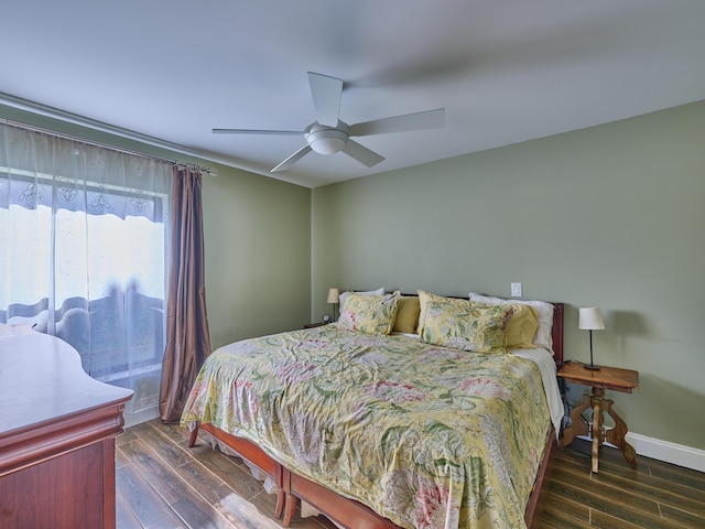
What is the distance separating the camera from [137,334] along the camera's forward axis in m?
2.78

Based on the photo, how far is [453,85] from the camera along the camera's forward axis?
6.66 ft

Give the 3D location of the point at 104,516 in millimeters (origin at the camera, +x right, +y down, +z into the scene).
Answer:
(-574, 582, 735)

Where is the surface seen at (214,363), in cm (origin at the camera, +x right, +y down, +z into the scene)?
(-99, 70, 227)

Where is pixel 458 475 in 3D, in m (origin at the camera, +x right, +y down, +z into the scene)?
(0.38, 0.75, 1.13)

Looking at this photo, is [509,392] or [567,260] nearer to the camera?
[509,392]

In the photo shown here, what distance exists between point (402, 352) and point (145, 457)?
2001 millimetres

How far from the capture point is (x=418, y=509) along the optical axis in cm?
120

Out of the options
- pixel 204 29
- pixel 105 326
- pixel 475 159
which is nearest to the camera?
pixel 204 29

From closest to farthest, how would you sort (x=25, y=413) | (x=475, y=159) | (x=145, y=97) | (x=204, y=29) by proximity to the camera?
(x=25, y=413), (x=204, y=29), (x=145, y=97), (x=475, y=159)

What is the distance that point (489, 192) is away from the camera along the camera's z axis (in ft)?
10.1

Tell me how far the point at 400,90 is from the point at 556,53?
874 mm

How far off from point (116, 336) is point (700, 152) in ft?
15.2

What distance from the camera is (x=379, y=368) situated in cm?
196

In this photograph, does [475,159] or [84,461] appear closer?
[84,461]

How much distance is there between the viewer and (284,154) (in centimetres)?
319

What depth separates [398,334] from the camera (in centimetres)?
300

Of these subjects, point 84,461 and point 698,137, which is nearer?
point 84,461

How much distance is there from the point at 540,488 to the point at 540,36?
2.46 meters

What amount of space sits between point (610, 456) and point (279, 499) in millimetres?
2364

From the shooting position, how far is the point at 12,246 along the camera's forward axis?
7.14 ft

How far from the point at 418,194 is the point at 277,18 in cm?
235

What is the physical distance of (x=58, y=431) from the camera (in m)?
0.67
